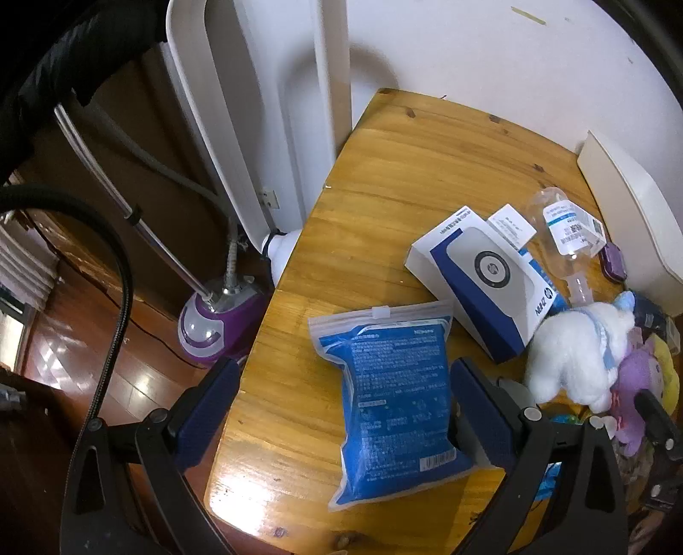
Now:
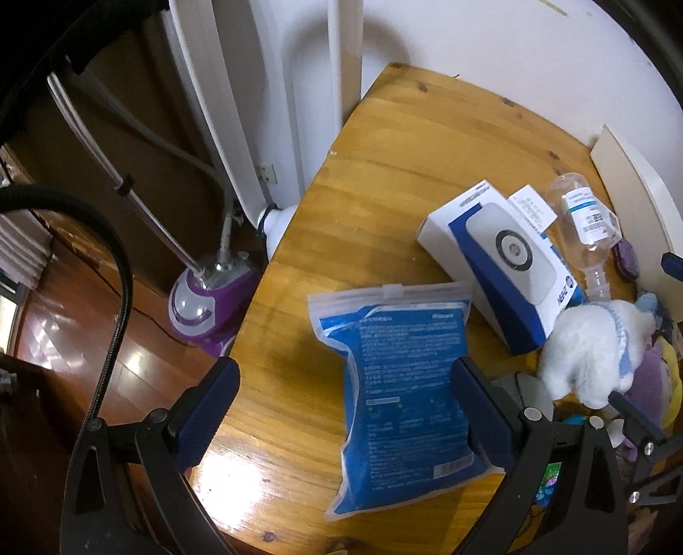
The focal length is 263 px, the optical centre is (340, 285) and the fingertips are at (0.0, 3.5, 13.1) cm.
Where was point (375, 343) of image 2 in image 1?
[365, 356]
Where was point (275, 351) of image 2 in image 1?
[282, 367]
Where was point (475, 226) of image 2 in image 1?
[455, 250]
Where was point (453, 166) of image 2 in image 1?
[439, 191]
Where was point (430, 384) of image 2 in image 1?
[413, 389]
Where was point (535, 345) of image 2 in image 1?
[514, 353]
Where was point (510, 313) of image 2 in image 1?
[488, 326]
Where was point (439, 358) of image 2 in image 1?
[420, 367]
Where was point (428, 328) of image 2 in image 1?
[411, 342]
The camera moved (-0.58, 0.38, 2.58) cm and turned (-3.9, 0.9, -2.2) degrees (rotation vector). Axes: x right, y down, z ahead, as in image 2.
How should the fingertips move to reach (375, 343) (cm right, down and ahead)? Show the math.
Match in image 1: (365, 356)
Lens distortion: small
With the camera's turn undone = (365, 356) rotated by (3.9, -0.9, 2.2) degrees = (358, 338)
Disparity in x = 358 - 375 = -17 px
Pixels from centre = 358 - 340 = 18 px
Depth = (focal length × move right - pixels from centre × move ahead) / disparity = (263 × (-0.58) - 18 × 2.58) / (-17) = (-152.54 - 46.44) / (-17) = -198.98 / (-17) = 11.7 cm
Right of the camera = (x - centre x) × depth / focal length = (375 - 340) × 11.7 / 263 = 1.6 cm
Down from the camera = (y - centre y) × depth / focal length = (343 - 285) × 11.7 / 263 = 2.6 cm
From the fingertips = (right, down, depth) - fingertips = (1.6, 2.6, 11.7) - (0.0, 3.5, 13.1) = (1.6, -0.9, -1.4) cm
Between the fingers? maybe
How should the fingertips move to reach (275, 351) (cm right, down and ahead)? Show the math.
Match in image 1: (282, 367)
Lens distortion: small
With the camera's turn undone = (282, 367) rotated by (3.9, -0.9, 2.2) degrees = (276, 346)
Disparity in y = 346 - 351 = -5 px, too small to triangulate
Depth ≈ 14.4 cm
Right of the camera ≈ -3.7 cm
Down from the camera ≈ 3.8 cm
From the fingertips = (right, down, depth) - fingertips = (-3.7, 3.8, 14.4) - (0.0, 3.5, 13.1) = (-3.7, 0.3, 1.3) cm
Between the fingers? maybe
